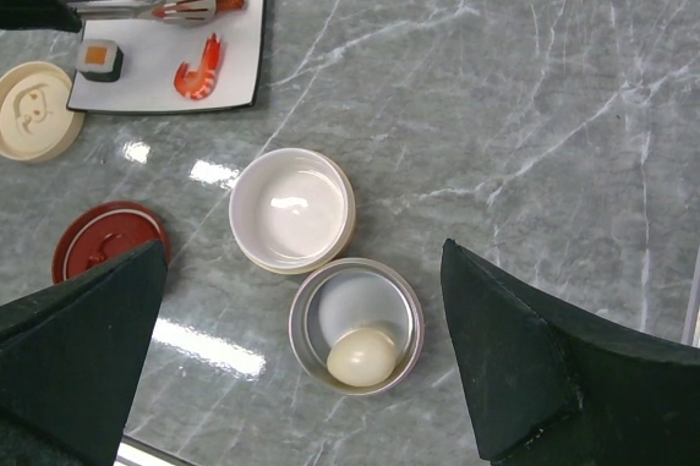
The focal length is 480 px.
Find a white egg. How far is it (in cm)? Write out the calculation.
Location: (361, 360)
Edge pixels: (328, 357), (395, 357)
Apparent size = 395 - 328 = 67 px
Actual size: about 5.7 cm
Depth = focal length * actual size / apparent size = 480 * 5.7 / 67 = 40.8 cm
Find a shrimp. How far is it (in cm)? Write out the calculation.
Location: (192, 85)
Edge pixels: (180, 92), (221, 55)
Apparent size = sqrt((221 - 180)^2 + (92 - 55)^2) = 55 px
Actual size: about 5.9 cm
Depth = focal length * actual size / apparent size = 480 * 5.9 / 55 = 51.5 cm
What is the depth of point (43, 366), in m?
0.085
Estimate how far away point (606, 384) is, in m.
0.063
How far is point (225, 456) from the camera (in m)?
0.454
